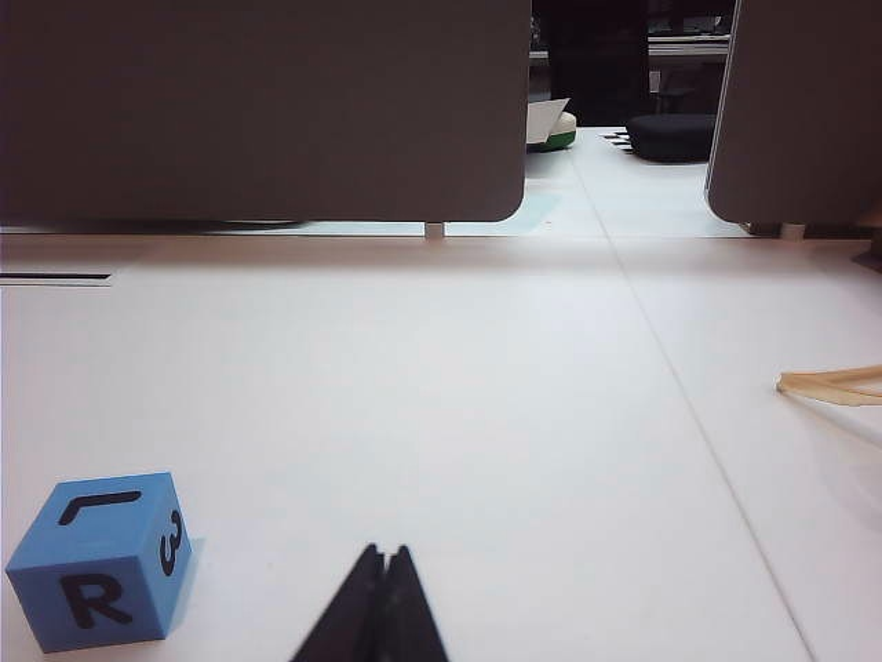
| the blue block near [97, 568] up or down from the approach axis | Down |
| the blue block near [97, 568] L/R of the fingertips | Left |
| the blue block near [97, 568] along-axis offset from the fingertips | 9.6 cm |
